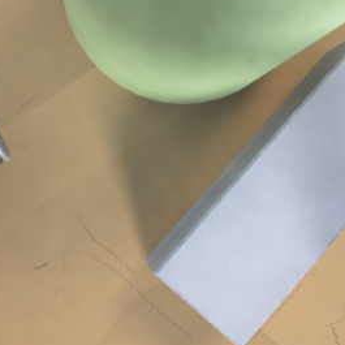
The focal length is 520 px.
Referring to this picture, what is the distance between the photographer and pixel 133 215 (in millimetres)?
166

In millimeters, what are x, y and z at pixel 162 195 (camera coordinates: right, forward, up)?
(-3, 167, -8)

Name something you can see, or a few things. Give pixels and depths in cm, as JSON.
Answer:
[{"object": "block", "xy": [296, 186], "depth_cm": 14.6}]

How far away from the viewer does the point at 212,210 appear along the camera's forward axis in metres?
0.14

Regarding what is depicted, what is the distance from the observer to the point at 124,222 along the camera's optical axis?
0.17 metres

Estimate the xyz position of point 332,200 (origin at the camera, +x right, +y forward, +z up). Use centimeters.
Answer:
(4.4, 14.7, -0.8)

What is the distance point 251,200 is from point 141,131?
0.04 m

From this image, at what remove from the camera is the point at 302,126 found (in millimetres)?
147

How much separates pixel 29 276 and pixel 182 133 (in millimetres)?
67

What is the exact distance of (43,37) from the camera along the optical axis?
0.16 m

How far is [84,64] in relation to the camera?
0.16 metres

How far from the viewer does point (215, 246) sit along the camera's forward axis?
142 mm

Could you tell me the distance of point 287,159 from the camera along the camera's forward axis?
0.478 ft
